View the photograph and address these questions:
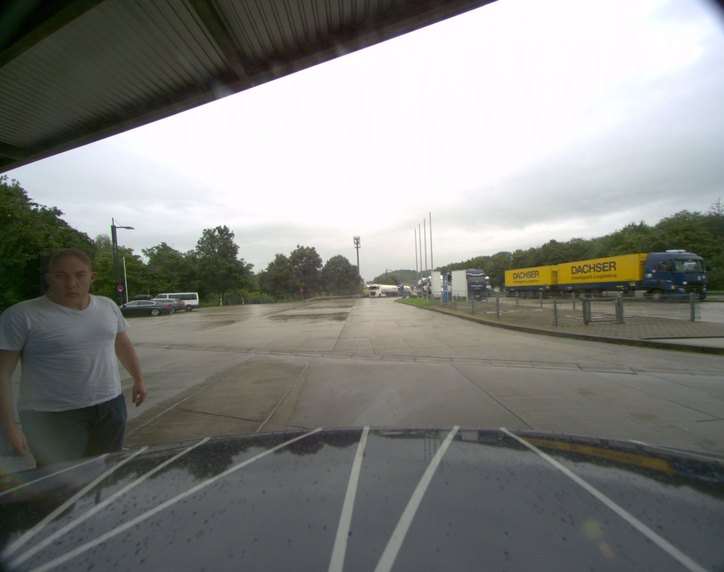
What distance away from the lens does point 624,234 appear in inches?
1512

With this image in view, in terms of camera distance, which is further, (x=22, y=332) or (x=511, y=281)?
(x=511, y=281)

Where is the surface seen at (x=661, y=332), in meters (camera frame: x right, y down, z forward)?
(8.82, 1.36, 7.62)

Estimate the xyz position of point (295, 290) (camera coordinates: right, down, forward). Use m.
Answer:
(-14.10, 0.95, 56.86)

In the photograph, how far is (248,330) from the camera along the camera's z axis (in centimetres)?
1208

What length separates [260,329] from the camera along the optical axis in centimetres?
1238

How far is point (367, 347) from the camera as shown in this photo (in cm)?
766

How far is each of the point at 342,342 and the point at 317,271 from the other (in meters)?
54.7

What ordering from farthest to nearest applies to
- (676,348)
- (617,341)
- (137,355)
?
(137,355) → (617,341) → (676,348)

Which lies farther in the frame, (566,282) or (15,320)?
(566,282)

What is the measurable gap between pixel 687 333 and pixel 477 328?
225 inches

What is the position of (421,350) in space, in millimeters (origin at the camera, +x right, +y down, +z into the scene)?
(1625, 1769, 7206)

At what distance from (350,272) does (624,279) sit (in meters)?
49.4

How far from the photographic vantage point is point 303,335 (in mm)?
10154

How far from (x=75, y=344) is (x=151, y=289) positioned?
45.3 meters

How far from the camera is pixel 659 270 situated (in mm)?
19891

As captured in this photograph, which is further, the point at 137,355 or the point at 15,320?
the point at 137,355

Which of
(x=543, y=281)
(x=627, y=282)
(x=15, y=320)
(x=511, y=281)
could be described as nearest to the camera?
(x=15, y=320)

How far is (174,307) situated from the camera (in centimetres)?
2571

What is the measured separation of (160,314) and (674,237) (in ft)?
193

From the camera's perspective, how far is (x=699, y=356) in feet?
17.7

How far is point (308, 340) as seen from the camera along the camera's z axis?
9105 mm

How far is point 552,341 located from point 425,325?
530cm
